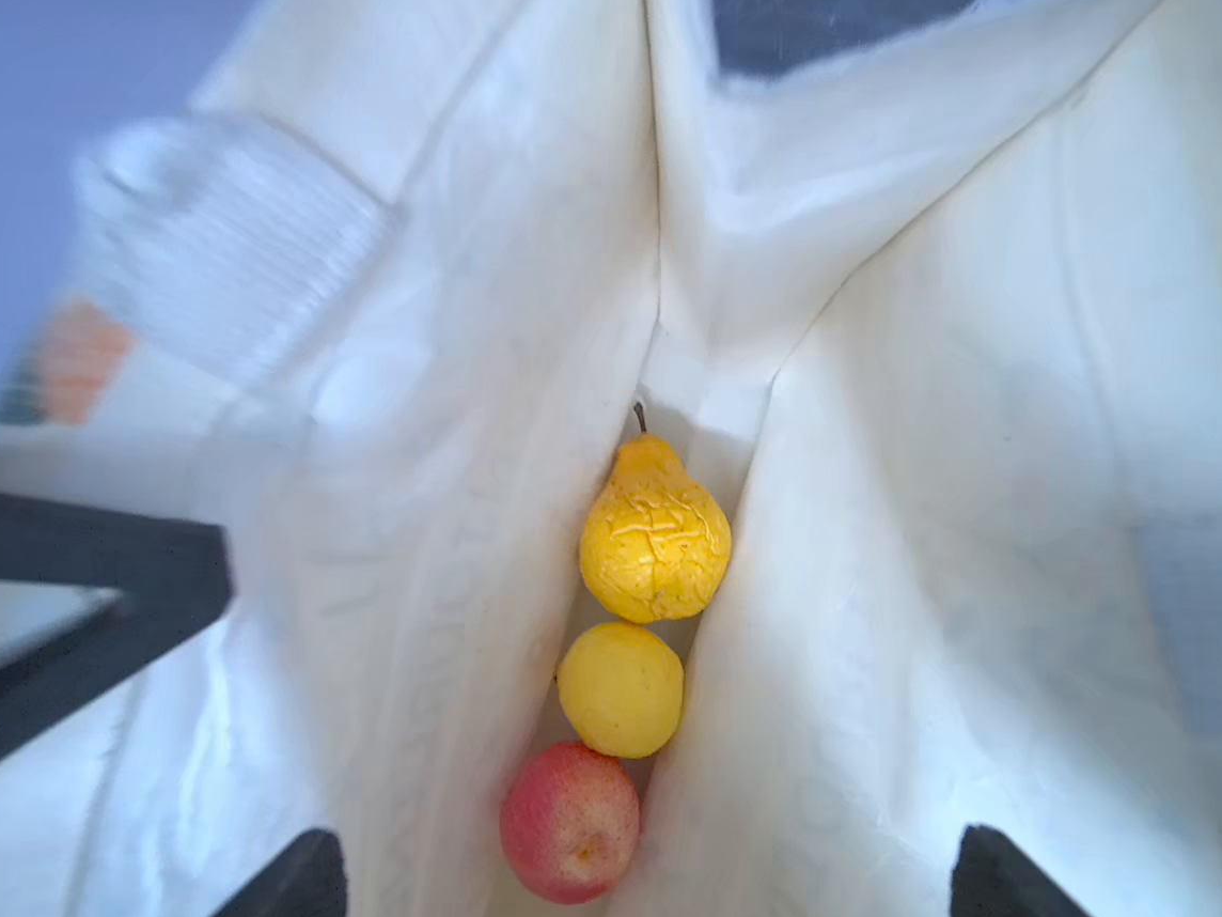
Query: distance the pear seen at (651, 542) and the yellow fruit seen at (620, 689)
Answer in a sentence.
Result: Going straight from the pear to the yellow fruit covers 2.4 in.
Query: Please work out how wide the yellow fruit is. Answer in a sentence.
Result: A gripper closing on the yellow fruit needs an opening of about 2.3 in.
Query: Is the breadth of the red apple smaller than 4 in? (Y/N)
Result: Y.
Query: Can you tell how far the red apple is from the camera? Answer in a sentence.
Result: The red apple lies at roughly 11.7 in from the camera.
